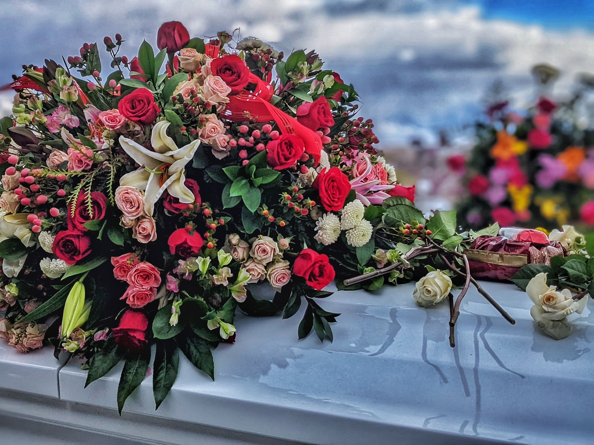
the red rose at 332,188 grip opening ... 5.5 cm
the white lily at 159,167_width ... 11.9 cm
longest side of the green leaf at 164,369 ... 9.5 cm
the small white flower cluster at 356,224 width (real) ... 4.0 cm
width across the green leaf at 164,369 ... 3.3 cm
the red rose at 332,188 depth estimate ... 98.6 cm
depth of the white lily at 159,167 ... 92.8 cm
